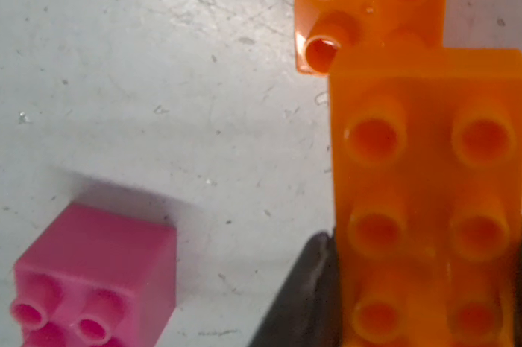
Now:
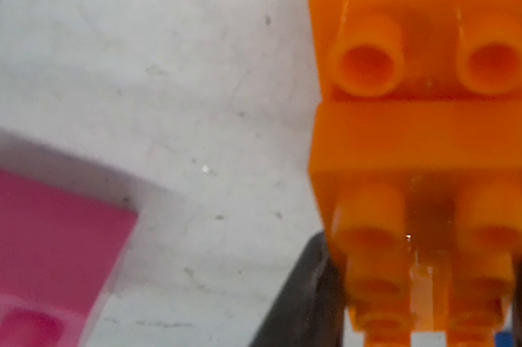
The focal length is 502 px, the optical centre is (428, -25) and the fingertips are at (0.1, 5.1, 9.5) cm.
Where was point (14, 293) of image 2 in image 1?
[93, 278]
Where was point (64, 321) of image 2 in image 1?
[125, 297]
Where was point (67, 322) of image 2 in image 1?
[127, 298]
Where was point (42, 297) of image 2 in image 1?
[110, 280]
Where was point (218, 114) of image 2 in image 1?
[204, 135]
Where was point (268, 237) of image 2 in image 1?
[266, 234]
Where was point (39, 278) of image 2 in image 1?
[109, 269]
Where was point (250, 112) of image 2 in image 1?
[224, 129]
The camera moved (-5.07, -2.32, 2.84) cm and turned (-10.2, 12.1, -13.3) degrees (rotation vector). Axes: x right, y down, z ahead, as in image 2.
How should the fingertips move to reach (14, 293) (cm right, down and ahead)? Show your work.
Match in image 1: (93, 278)
Lens distortion: small
Corrected for the turn = (93, 278) rotated by (10.2, -12.1, 13.3) degrees = (-112, 109)
Parallax in y = 109 - 293 = -184 px
Pixels from centre = 109 - (-25) = 134 px
Depth = (focal length * move down - pixels from centre * move ahead) / parallax = (502 * (-2.32) - 134 * 2.84) / (-184) = (-1164.64 - 380.56) / (-184) = -1545.2 / (-184) = 8.4 cm
Right of the camera ≈ -6.9 cm
Down from the camera ≈ 5.0 cm
From the fingertips = (right, down, depth) - fingertips = (-6.9, 5.0, 8.4) - (0.1, 5.1, 9.5) = (-7.0, -0.1, -1.1) cm
Between the fingers? no
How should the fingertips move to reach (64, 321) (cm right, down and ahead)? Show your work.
Match in image 1: (125, 297)
Lens distortion: small
Corrected for the turn = (125, 297) rotated by (10.2, -12.1, 13.3) degrees = (-72, 133)
Parallax in y = 133 - 321 = -188 px
Pixels from centre = 133 - (-25) = 158 px
Depth = (focal length * move down - pixels from centre * move ahead) / parallax = (502 * (-2.32) - 158 * 2.84) / (-188) = (-1164.64 - 448.72) / (-188) = -1613.36 / (-188) = 8.6 cm
Right of the camera ≈ -6.2 cm
Down from the camera ≈ 5.5 cm
From the fingertips = (right, down, depth) - fingertips = (-6.2, 5.5, 8.6) - (0.1, 5.1, 9.5) = (-6.3, 0.4, -0.9) cm
Between the fingers? no
